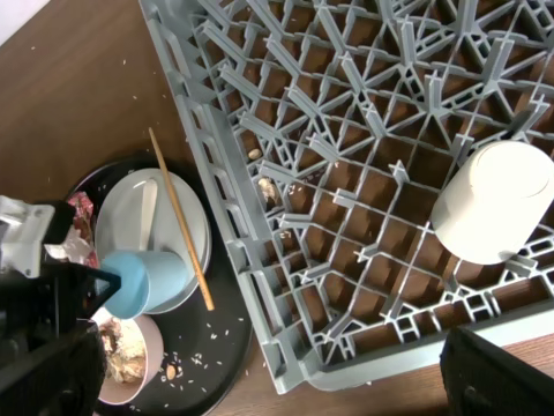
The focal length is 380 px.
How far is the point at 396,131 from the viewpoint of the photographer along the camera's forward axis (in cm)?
38.1

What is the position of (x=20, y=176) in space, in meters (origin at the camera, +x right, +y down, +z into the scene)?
(-0.432, -0.054, 0.615)

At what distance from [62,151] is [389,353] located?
0.545 metres

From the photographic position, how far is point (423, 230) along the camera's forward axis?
365 millimetres

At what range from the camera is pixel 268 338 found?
12.97 inches

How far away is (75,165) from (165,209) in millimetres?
192

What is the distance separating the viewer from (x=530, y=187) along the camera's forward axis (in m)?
0.255

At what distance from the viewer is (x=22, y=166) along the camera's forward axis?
2.014ft

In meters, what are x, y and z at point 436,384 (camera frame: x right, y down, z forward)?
(0.156, 0.172, 0.367)

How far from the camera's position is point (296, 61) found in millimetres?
398

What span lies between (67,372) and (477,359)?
0.087 m

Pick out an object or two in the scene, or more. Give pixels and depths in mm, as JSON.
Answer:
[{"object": "white cup", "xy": [496, 199], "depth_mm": 259}]

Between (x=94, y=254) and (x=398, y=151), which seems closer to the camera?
(x=398, y=151)

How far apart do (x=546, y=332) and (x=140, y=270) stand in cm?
38.3

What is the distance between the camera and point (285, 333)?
14.20 inches

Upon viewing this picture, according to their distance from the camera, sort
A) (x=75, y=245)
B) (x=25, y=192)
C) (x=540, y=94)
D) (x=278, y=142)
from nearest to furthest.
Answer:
1. (x=540, y=94)
2. (x=278, y=142)
3. (x=75, y=245)
4. (x=25, y=192)

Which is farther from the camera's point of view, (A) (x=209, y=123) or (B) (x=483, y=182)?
(A) (x=209, y=123)

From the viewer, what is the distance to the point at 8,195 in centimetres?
62.3
